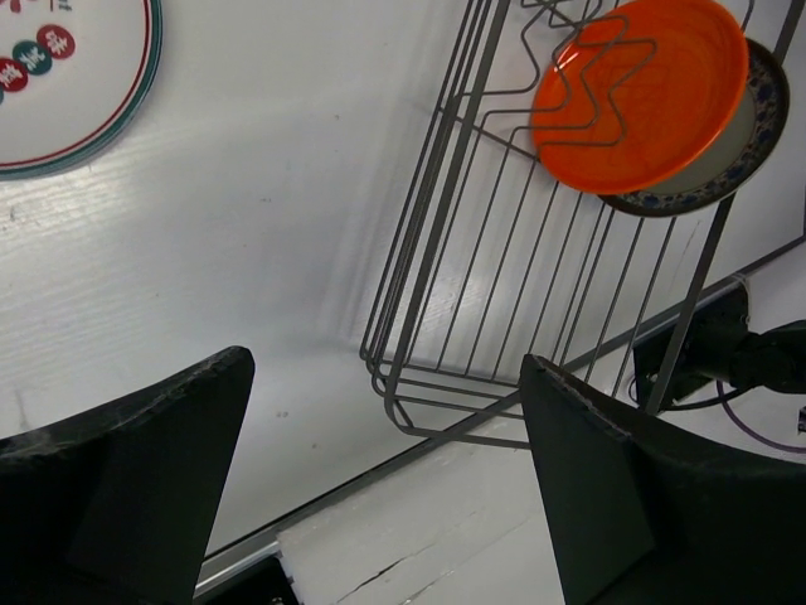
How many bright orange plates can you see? There is one bright orange plate.
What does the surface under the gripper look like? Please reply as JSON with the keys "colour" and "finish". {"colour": "white", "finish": "slightly shiny"}
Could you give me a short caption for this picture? A robot gripper hovers over a pale surface with a wire dish rack and some plates.
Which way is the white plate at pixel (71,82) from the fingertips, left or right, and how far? left: 17.5 cm
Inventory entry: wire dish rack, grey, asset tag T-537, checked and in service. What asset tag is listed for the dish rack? The dish rack's asset tag is T-537.
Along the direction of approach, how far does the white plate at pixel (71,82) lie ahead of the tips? 17.8 cm
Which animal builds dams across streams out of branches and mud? Beavers build dams from branches and mud.
